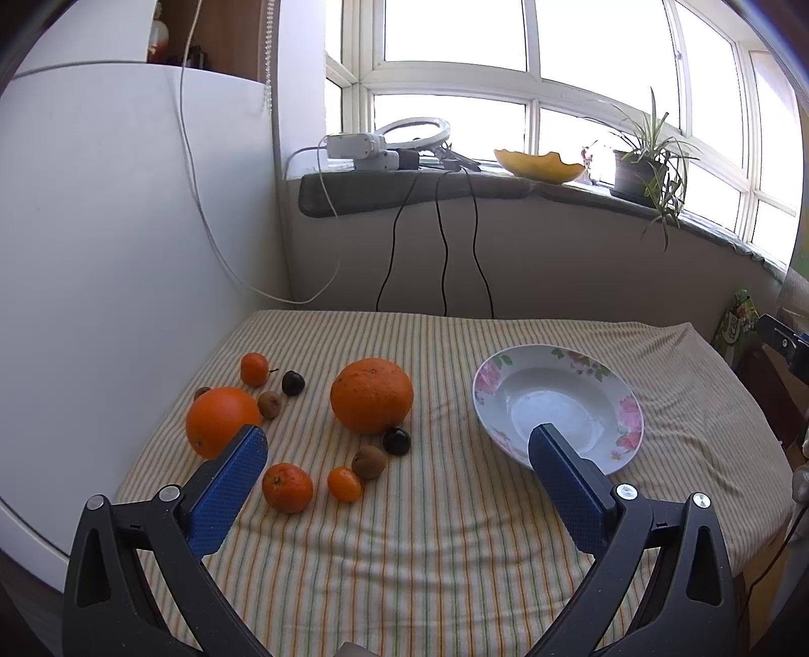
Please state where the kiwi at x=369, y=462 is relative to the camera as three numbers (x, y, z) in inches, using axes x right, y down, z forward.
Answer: (-0.9, 3.8, 8.8)
